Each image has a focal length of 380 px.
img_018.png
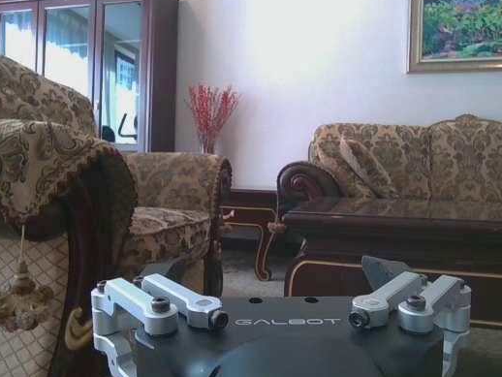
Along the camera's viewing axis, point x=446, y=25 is 2.49 m out.
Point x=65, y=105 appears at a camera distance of 1.50 m.
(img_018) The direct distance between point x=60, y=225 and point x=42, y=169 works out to 0.13 m.
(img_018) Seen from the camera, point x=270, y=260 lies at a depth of 2.40 m.
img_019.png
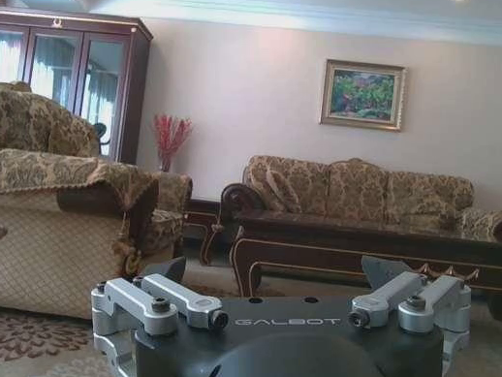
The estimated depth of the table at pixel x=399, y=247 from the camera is 1.57 m.
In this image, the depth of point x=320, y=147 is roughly 3.58 m.
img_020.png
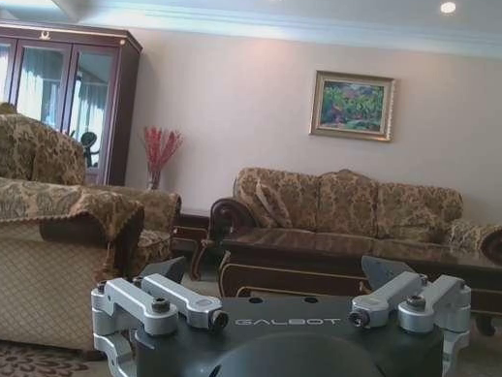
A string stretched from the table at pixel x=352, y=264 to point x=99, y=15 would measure 3.48 m.
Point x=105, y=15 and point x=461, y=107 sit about 3.55 m from each other.
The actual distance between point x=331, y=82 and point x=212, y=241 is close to 1.92 m.
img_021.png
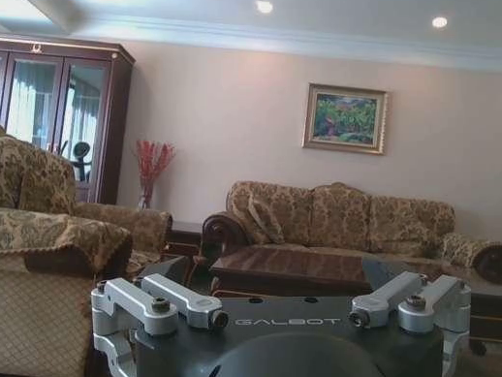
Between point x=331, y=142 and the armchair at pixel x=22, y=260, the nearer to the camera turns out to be the armchair at pixel x=22, y=260.
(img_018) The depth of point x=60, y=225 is 0.70 m.
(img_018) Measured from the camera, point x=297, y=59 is 2.75 m away.
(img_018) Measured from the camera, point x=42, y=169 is 0.61 m away.
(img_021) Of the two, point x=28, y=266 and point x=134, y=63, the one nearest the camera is point x=28, y=266.
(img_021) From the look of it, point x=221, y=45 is 3.65 m from the camera.
